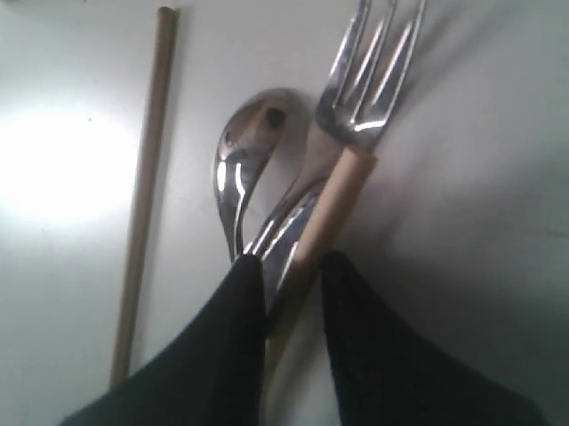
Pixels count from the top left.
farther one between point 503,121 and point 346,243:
point 346,243
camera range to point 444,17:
12.5 cm
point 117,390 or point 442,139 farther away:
point 442,139
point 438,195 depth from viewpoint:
12.2 cm
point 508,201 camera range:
11.1 cm
